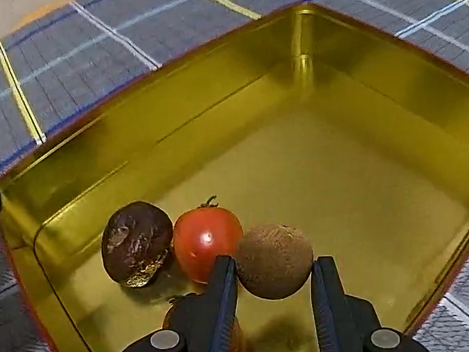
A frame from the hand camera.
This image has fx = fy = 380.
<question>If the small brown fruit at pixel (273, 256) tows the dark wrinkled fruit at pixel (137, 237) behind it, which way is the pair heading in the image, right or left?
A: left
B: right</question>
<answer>B</answer>
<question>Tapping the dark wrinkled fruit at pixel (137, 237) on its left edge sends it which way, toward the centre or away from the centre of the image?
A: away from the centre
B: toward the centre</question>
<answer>B</answer>
